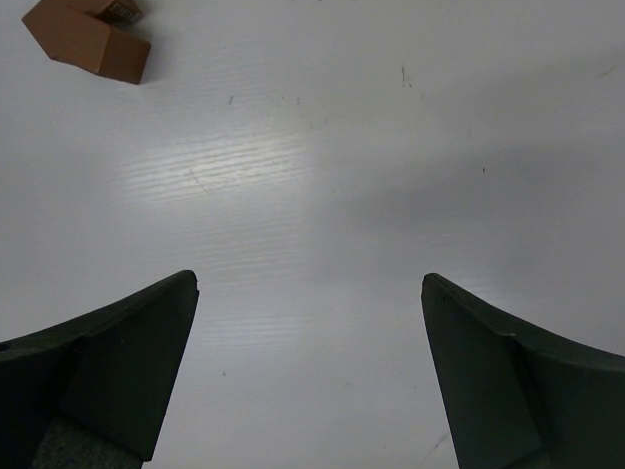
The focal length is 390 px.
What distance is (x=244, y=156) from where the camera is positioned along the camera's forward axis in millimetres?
275

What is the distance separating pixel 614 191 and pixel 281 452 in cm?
31.6

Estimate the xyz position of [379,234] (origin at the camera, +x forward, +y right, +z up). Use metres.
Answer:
(0.275, 0.047, 0.000)

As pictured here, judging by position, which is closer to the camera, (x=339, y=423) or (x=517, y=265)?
(x=517, y=265)

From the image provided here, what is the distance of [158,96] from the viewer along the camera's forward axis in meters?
0.273

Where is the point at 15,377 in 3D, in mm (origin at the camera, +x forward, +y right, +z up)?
(65, -48, -23)

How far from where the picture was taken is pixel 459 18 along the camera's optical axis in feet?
0.779

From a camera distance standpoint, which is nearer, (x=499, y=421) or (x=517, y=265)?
(x=499, y=421)

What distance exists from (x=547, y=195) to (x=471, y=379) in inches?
8.02

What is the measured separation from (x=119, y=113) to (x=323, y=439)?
295 millimetres

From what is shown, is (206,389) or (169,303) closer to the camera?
(169,303)

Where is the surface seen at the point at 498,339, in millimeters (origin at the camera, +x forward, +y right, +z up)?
(84, 40, -23)

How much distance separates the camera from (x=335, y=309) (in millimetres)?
292

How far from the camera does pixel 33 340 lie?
0.084 m

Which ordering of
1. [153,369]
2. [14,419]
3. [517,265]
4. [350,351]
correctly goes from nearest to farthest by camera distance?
[14,419] < [153,369] < [517,265] < [350,351]

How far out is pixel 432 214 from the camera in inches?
10.51

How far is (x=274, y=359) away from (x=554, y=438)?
262 mm

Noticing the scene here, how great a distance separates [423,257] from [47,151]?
0.287 metres

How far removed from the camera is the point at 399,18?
0.242m

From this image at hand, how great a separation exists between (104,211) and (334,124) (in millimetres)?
184

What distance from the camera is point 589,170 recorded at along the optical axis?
9.75 inches

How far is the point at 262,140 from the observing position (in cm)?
27.1

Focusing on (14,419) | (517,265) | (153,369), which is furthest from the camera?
(517,265)
